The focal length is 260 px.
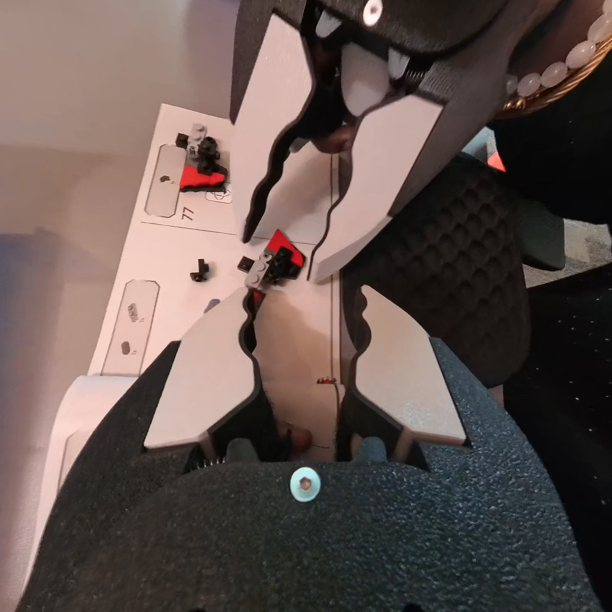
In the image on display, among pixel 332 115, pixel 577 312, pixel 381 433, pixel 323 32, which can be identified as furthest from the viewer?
pixel 577 312

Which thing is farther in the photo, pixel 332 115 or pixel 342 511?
pixel 332 115

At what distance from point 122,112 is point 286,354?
0.630 ft

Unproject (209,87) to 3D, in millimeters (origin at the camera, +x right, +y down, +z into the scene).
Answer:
(-72, -162, 191)

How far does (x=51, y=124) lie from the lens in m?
0.157

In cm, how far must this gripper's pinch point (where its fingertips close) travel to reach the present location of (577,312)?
17.6

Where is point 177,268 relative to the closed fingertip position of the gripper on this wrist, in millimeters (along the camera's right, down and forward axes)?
(-73, -13, 3)

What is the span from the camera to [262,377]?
0.456 feet

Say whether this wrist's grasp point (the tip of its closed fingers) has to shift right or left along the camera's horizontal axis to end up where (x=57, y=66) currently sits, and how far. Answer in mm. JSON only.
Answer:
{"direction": "left", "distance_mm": 164}

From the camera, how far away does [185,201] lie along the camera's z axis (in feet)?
0.526

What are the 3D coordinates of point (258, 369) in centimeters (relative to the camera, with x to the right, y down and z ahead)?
(-1.5, 2.0, 8.0)

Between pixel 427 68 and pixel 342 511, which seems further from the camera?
pixel 427 68

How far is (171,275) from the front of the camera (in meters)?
0.146

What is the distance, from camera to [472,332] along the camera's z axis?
15.5cm

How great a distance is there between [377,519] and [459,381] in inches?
1.82

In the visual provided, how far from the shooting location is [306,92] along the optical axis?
10.2 cm

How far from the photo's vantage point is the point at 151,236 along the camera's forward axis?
5.89 inches

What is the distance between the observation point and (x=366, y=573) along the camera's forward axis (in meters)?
0.039

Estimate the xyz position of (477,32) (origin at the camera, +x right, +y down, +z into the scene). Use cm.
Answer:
(5.3, -8.5, 8.0)

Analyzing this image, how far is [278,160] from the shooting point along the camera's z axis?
0.123 metres

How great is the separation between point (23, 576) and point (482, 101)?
24.6 centimetres

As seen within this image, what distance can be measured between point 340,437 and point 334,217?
0.369 ft

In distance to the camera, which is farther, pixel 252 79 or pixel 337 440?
pixel 337 440

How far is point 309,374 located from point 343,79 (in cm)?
14.5

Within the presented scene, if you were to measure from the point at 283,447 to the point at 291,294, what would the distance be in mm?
83

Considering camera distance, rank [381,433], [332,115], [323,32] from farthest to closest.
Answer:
1. [332,115]
2. [323,32]
3. [381,433]

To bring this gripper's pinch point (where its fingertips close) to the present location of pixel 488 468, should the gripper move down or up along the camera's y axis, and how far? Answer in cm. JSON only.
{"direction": "down", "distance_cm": 4.4}
